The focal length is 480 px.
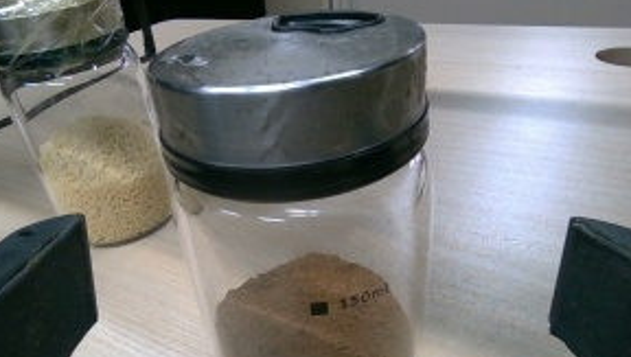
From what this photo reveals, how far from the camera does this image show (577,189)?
9.30 inches

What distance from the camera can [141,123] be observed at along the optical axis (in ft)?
0.69

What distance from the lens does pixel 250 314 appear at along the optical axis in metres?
0.10

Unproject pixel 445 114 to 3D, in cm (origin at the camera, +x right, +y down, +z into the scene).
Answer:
(8.4, -4.1, 32.0)

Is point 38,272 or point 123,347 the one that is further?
point 123,347

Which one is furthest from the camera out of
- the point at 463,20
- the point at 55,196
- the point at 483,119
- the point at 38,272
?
the point at 463,20

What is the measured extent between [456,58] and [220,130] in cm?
37.3

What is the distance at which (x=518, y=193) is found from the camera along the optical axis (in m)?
0.24

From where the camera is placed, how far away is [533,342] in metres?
0.16

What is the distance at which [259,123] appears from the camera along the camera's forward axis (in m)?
0.08

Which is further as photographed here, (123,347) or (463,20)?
(463,20)

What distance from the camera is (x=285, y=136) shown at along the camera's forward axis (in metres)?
0.08

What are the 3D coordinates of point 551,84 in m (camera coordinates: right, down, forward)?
(0.165, -0.066, 0.351)

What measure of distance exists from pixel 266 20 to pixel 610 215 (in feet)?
0.60

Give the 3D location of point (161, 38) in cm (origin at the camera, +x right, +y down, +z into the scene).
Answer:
(-18.8, -17.0, 57.1)

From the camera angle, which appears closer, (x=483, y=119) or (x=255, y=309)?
(x=255, y=309)

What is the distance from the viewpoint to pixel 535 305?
17.5 cm

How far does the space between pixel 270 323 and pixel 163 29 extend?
1.926 feet

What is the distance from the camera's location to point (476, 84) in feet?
1.18

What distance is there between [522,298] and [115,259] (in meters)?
0.17

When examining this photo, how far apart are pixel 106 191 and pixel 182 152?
5.55 inches

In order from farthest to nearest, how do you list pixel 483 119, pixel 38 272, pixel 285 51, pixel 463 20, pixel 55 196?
pixel 463 20, pixel 483 119, pixel 55 196, pixel 285 51, pixel 38 272

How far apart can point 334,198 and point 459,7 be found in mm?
1657
